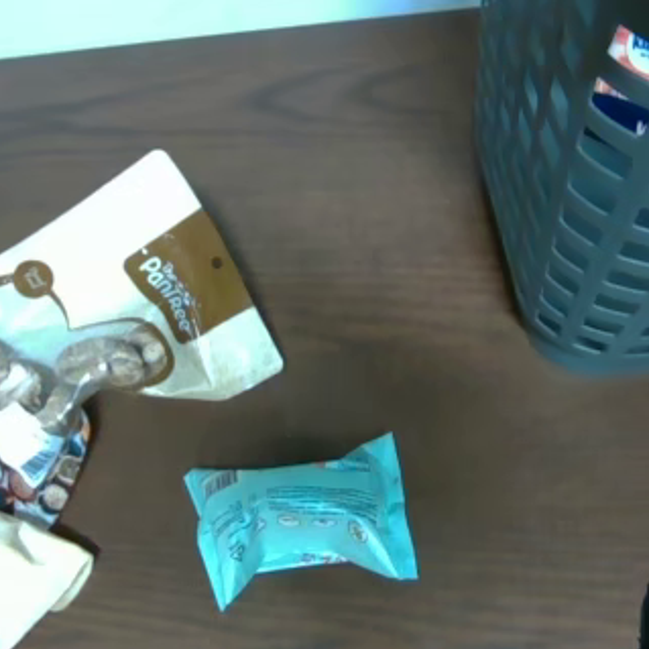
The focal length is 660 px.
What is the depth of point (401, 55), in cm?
56.5
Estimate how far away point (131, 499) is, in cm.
40.8
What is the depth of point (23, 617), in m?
0.366
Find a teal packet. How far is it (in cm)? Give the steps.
Location: (308, 515)
Edge pixels: (199, 544), (403, 506)
Size in the image = sqrt((403 - 199)^2 + (544 - 506)^2) = 208 px
Physical size: about 11.1 cm
Distance = focal length * physical size / size in the image = 660 * 11.1 / 208 = 35.2 cm
